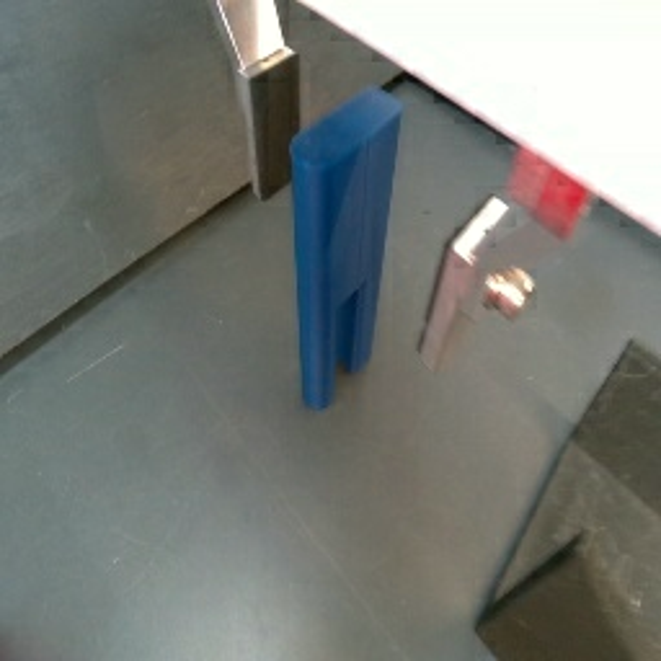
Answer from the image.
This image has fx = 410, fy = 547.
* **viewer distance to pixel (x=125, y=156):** 21.8 centimeters
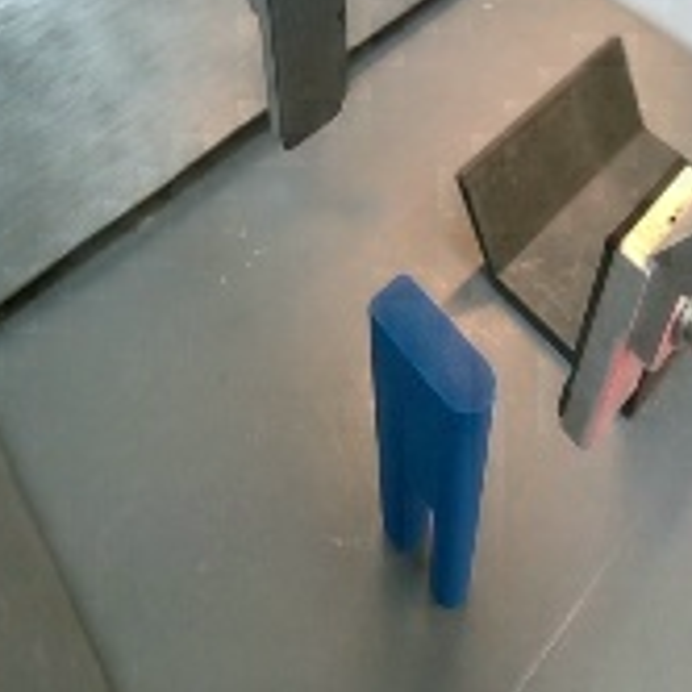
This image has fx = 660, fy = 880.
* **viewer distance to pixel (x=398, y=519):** 23.8 centimeters
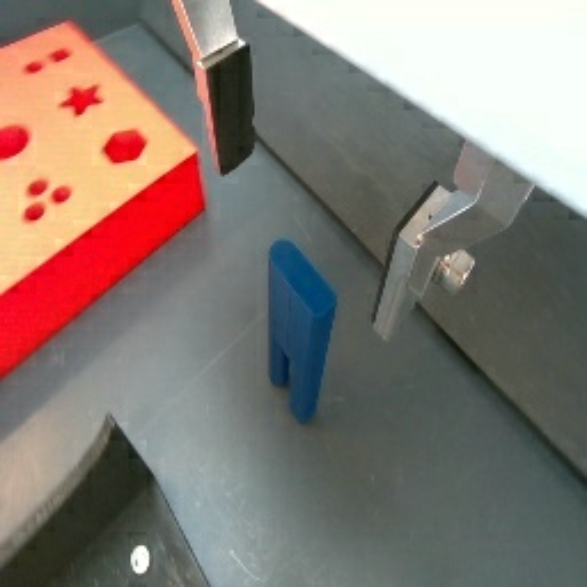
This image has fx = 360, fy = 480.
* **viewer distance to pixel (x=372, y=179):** 30.1 centimeters
